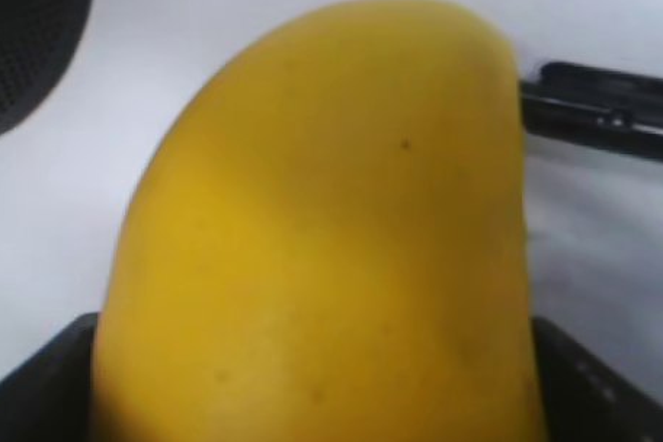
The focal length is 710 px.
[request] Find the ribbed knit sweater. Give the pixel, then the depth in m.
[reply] Not in view
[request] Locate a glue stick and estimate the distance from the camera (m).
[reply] Not in the image
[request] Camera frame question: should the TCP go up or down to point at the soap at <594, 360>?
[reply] Not in this picture
